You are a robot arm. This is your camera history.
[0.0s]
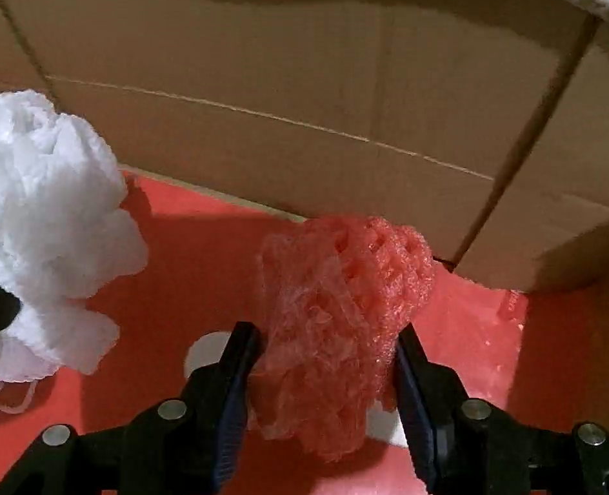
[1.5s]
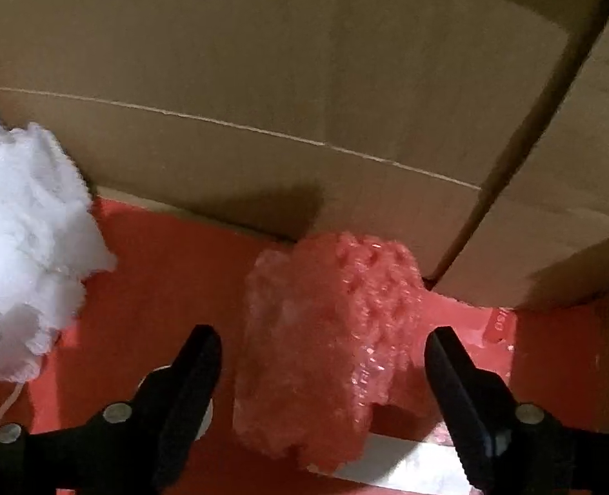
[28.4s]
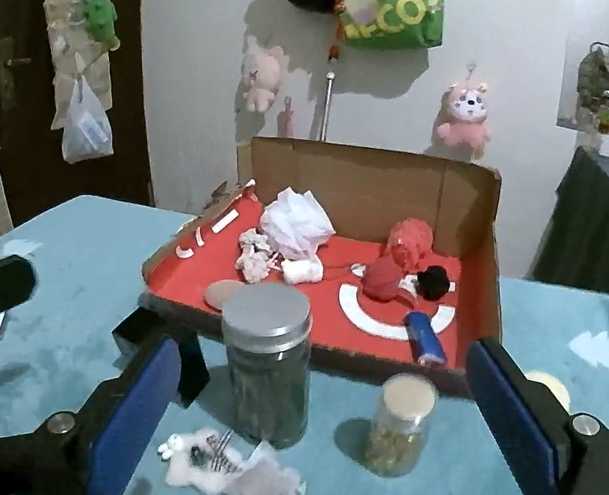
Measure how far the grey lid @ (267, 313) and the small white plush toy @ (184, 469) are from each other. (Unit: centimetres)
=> ~14.0 centimeters
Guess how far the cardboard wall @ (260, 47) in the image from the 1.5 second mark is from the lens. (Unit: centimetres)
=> ~8.2 centimeters
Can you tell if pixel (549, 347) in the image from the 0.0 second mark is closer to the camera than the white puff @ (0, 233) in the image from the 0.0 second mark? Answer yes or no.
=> no
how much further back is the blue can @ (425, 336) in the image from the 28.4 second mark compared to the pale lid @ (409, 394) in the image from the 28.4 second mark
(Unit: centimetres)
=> ~12.9 centimeters
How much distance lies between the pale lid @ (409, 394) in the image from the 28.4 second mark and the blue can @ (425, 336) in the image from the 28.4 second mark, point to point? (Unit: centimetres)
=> ~13.8 centimeters
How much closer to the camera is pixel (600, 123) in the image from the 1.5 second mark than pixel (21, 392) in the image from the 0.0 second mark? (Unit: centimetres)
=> 8.8 centimeters
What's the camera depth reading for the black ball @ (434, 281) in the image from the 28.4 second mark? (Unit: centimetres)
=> ~44.3 centimeters
